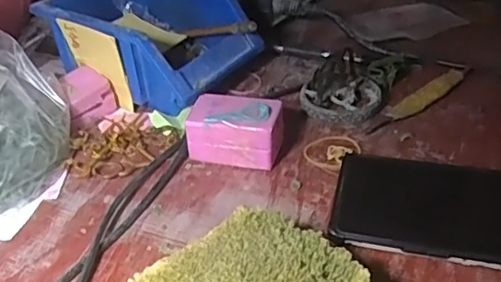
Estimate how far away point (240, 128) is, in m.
0.414
